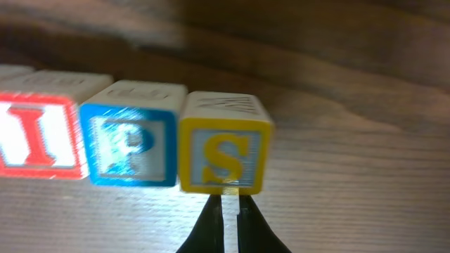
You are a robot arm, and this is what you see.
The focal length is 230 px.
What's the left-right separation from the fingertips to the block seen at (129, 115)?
2.8 cm left.
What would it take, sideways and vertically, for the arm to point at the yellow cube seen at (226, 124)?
0.1 cm right, 4.2 cm up.
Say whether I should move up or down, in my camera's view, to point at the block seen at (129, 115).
Up.
